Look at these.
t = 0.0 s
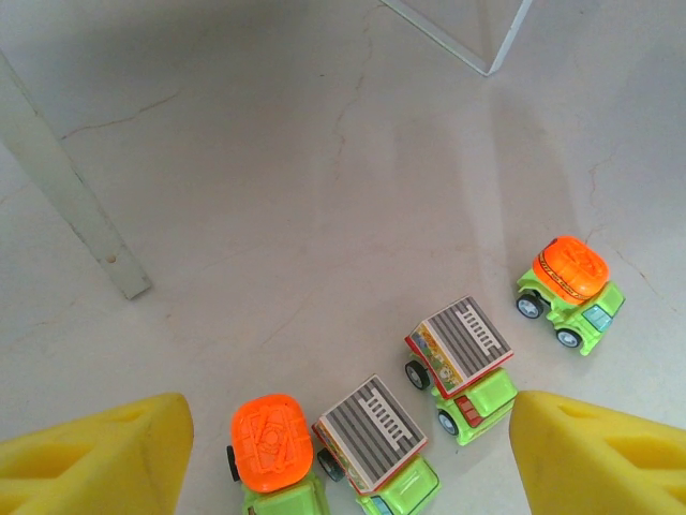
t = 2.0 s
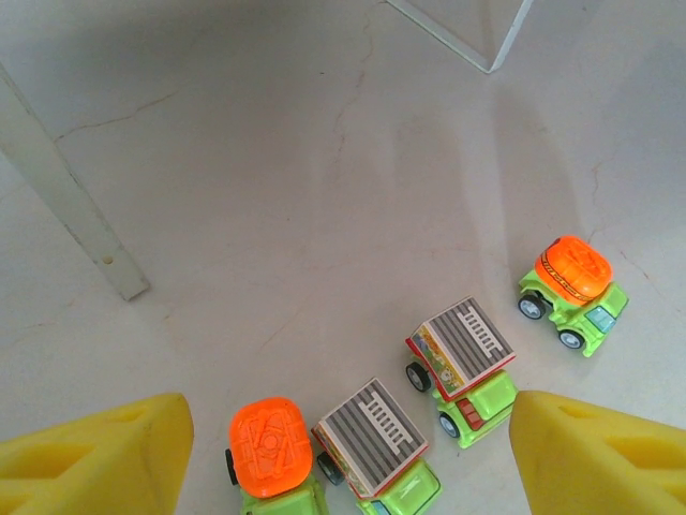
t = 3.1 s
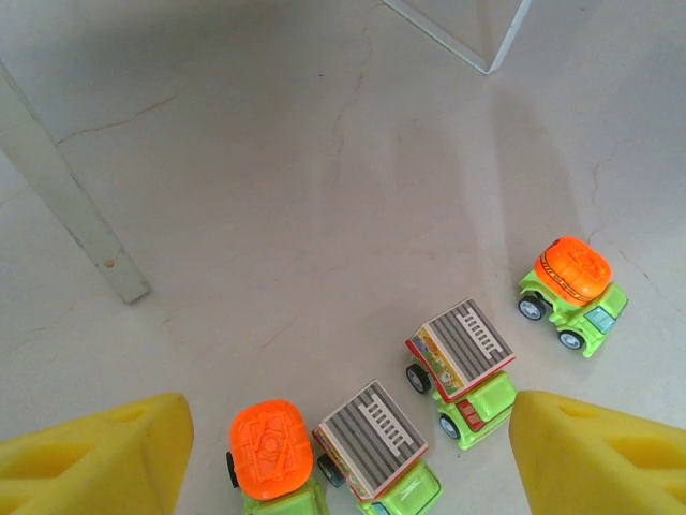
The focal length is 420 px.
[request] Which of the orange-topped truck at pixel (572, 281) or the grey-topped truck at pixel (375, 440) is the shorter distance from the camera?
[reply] grey-topped truck
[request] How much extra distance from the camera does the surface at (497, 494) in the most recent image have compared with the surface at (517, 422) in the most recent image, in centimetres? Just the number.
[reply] 7.7
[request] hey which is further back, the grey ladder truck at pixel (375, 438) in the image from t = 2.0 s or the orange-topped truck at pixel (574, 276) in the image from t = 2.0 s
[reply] orange-topped truck
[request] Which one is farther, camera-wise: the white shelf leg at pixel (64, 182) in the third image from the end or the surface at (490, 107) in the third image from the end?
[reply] surface at (490, 107) in the third image from the end
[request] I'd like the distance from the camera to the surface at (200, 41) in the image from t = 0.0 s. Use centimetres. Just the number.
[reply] 29.1
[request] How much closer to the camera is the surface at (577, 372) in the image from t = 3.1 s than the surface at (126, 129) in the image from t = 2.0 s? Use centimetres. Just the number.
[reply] 4.1
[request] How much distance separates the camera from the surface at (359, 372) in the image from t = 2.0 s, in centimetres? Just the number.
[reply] 18.6
